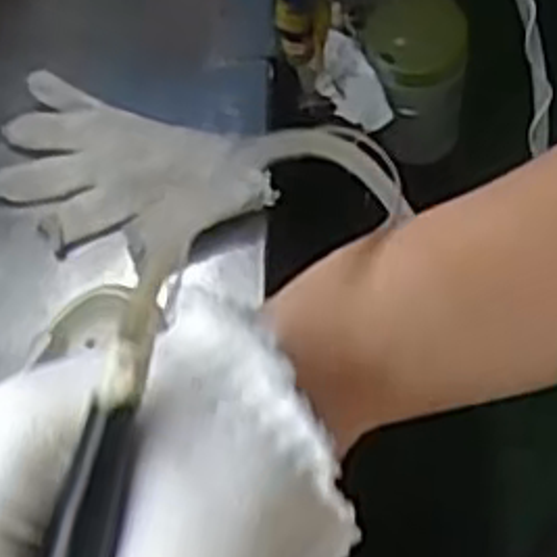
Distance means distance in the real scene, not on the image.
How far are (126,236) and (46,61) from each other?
0.595 feet

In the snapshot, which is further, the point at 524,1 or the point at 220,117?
the point at 220,117

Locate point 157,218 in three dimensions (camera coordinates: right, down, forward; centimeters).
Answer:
(-7.6, -3.8, 72.6)

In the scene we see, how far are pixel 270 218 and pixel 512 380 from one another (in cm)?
43.7

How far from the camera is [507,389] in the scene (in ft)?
1.051

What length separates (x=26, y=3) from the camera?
858 millimetres

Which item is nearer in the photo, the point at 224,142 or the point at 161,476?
the point at 161,476

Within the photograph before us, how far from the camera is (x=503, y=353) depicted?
1.008 feet

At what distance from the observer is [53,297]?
72.2 centimetres

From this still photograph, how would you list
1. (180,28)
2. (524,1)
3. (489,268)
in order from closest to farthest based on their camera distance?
(489,268), (524,1), (180,28)

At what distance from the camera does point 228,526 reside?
253 mm

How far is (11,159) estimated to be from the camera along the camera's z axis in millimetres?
773

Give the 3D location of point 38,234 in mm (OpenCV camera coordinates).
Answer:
(-153, -28, 743)

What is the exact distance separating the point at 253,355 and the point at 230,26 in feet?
2.005

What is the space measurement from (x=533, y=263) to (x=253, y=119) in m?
0.483

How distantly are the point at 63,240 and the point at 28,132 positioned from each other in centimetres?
9.4

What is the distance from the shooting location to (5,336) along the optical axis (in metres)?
0.714

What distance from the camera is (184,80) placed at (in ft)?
2.669

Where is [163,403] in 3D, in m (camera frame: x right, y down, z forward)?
(-0.025, 0.027, 0.257)

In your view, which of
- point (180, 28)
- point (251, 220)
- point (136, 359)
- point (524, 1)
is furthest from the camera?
point (180, 28)

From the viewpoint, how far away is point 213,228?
0.727 meters

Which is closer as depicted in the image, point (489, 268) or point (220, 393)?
point (220, 393)

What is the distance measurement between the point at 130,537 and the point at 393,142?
0.692m
